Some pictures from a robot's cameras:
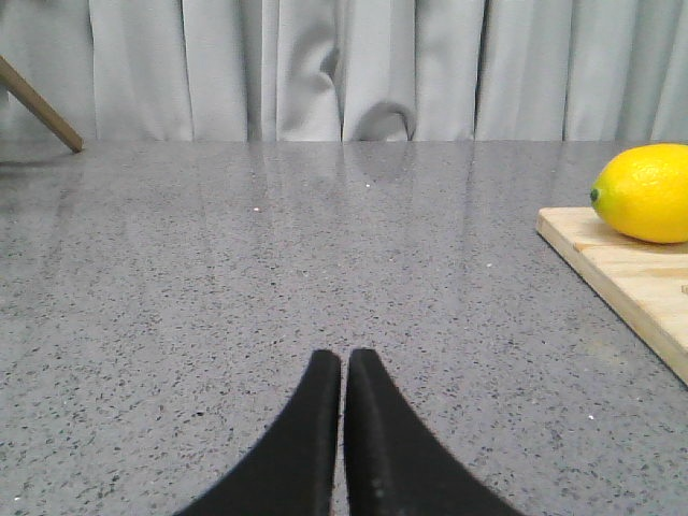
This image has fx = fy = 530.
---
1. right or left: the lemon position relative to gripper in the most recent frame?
right
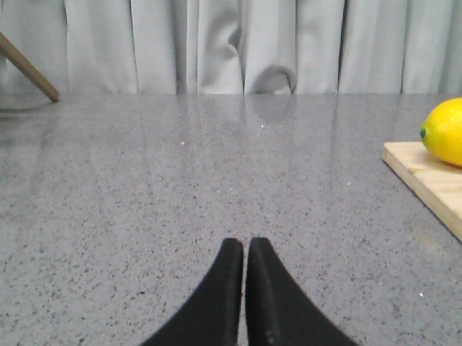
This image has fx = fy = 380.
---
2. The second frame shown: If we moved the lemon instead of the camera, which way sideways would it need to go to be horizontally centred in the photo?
left
